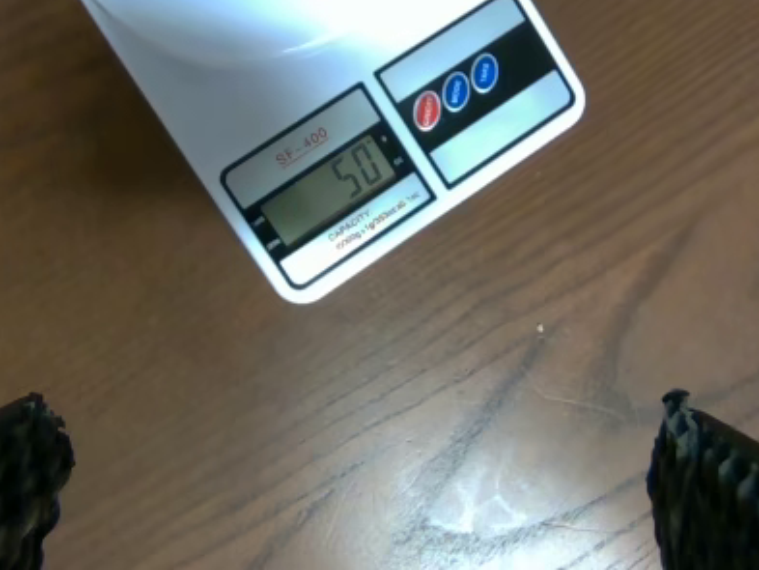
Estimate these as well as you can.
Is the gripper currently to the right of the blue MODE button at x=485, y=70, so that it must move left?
no
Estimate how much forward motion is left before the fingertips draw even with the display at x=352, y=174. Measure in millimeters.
160
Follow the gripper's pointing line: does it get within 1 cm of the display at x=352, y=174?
no
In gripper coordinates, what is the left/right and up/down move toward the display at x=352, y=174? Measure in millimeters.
4 left, then 20 down
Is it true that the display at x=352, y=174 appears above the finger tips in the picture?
yes
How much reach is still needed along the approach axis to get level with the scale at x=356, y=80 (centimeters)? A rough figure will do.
18
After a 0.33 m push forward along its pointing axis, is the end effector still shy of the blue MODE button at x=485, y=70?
no
